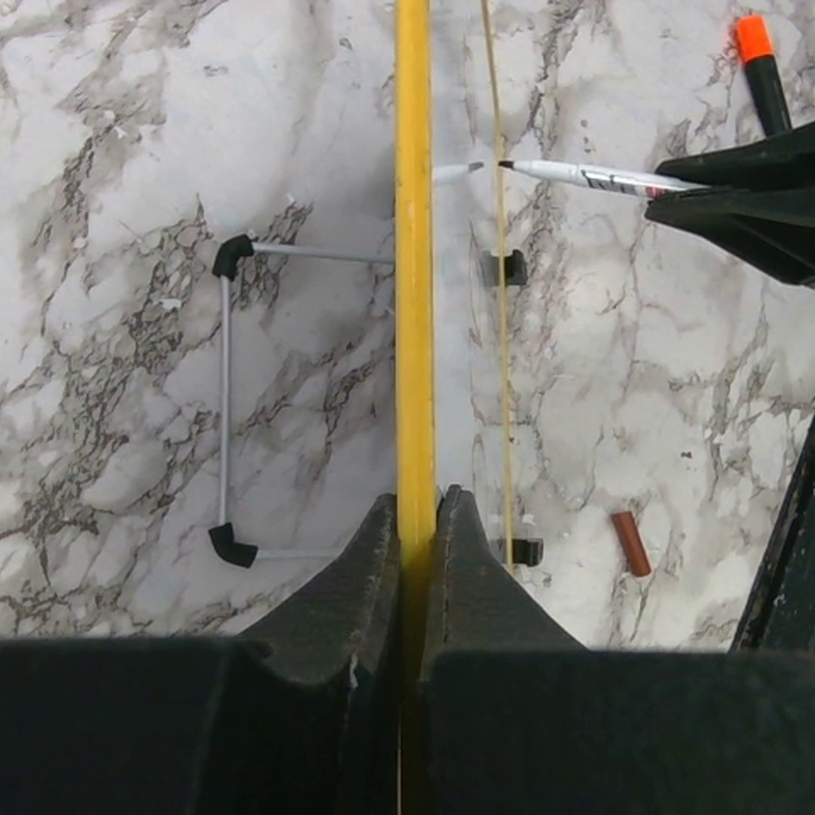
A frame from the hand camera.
- Does the extended centerline of the gripper come within 51mm of the marker seen at (646,185)? Reply YES or NO.
- NO
- Along the tool's pointing axis, how far past the tip is the marker seen at (646,185), in mm?
- 209mm
- I'd like the distance from the camera to the yellow strip seen at (415,89). Give it in mm.
- 125mm
- Determine whether the gripper is lined up with the yellow strip seen at (415,89) to a tolerance of 30mm. Reply YES or NO.
- NO
